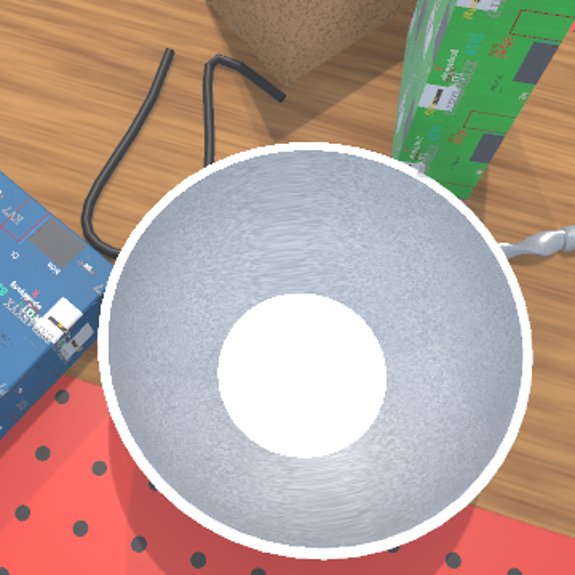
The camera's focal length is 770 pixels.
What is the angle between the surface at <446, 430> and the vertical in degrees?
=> Around 39 deg.
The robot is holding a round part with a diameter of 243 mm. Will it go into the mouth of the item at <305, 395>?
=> Nope.
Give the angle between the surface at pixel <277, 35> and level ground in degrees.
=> Around 90 deg.
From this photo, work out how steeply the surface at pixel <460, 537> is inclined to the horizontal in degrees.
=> Around 0 deg.
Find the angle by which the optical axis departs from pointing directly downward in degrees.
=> Around 21 deg.
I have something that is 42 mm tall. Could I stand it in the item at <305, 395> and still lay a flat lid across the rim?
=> Yep.
